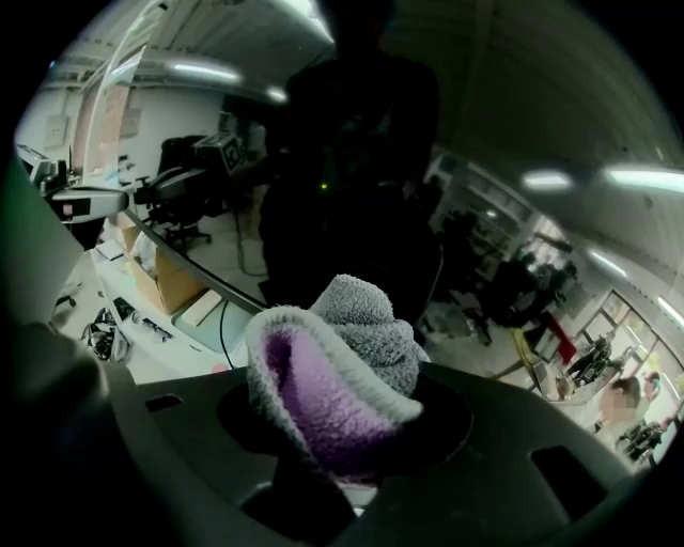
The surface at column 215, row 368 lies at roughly 36.5 centimetres from the camera.
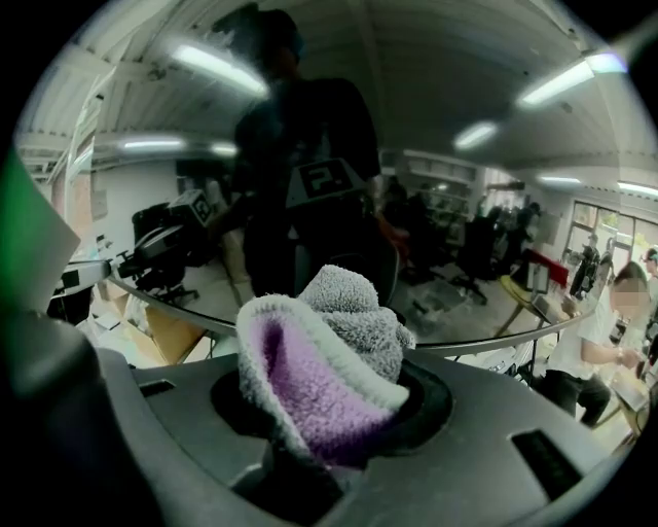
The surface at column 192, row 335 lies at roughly 49.0 centimetres from the camera.
